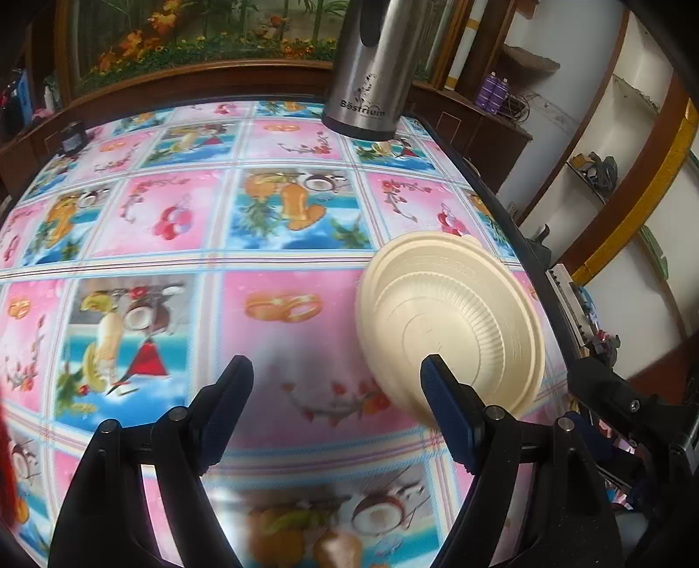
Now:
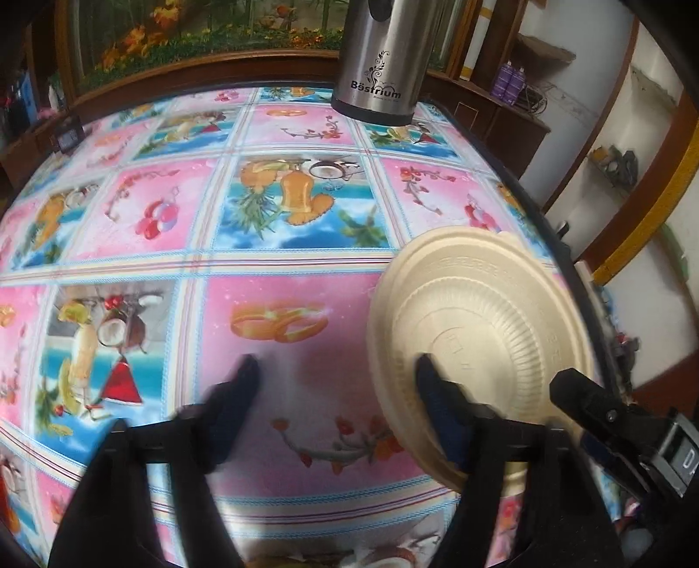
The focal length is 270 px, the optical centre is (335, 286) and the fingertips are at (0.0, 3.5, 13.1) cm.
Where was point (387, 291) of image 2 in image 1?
[369, 283]
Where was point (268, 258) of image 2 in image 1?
[273, 257]
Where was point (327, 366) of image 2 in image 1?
[324, 341]
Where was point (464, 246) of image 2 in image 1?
[433, 246]
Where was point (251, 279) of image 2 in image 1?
[260, 274]
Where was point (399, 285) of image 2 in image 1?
[378, 278]
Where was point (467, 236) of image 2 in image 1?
[436, 239]
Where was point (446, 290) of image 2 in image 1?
[418, 283]
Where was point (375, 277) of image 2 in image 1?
[360, 272]
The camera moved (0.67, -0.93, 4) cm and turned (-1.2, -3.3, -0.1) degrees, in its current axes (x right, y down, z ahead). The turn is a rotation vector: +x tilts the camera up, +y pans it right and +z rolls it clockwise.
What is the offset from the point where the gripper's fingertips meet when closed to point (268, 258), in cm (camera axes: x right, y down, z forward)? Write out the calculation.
Match in image 1: (273, 257)
Lens distortion: small
Corrected for the turn = (273, 257) rotated by (1.2, 3.3, 0.1) degrees = (289, 252)
Parallax in x = 289 - 268 = 21 px
Pixels from centre = 289 - 335 = -46 px
Depth = (focal length × move right - pixels from centre × move ahead) / parallax = (270 × 0.67 - (-46) × 4) / 21 = (180.9 - (-184)) / 21 = 364.9 / 21 = 17.4 cm
Right of the camera = (x - centre x) × depth / focal length = (268 - 335) × 17.4 / 270 = -4.3 cm
Down from the camera = (y - centre y) × depth / focal length = (258 - 286) × 17.4 / 270 = -1.8 cm
Offset = (right, down, depth) - fingertips = (-4.3, -1.8, 17.4) - (0.0, 3.5, 13.1) = (-4.3, -5.3, 4.3) cm
Would closing now pinch that exact spot? no
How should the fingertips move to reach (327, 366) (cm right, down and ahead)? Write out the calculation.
Match in image 1: (324, 341)
Lens distortion: small
Corrected for the turn = (324, 341) rotated by (1.2, 3.3, 0.1) degrees = (339, 335)
Parallax in y = 335 - 366 = -31 px
Pixels from centre = 335 - 286 = 49 px
Depth = (focal length × move down - pixels from centre × move ahead) / parallax = (270 × (-0.93) - 49 × 4) / (-31) = (-251.1 - 196) / (-31) = -447.1 / (-31) = 14.4 cm
Right of the camera ≈ -0.5 cm
Down from the camera ≈ 4.4 cm
Offset = (right, down, depth) - fingertips = (-0.5, 4.4, 14.4) - (0.0, 3.5, 13.1) = (-0.5, 0.9, 1.3) cm
Would closing now pinch that exact spot? maybe
